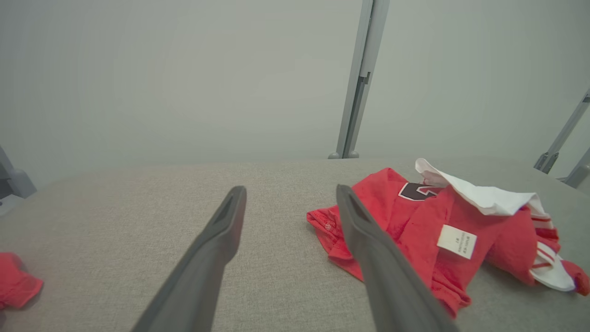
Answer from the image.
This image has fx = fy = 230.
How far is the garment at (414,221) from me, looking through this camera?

In this image, the depth of the garment at (414,221) is roughly 259 mm.

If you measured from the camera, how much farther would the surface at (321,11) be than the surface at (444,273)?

Along the optical axis, the surface at (321,11) lies beyond the surface at (444,273) by 329 mm.

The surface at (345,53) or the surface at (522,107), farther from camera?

Measured from the camera, the farther of the surface at (345,53) and the surface at (522,107) is the surface at (522,107).

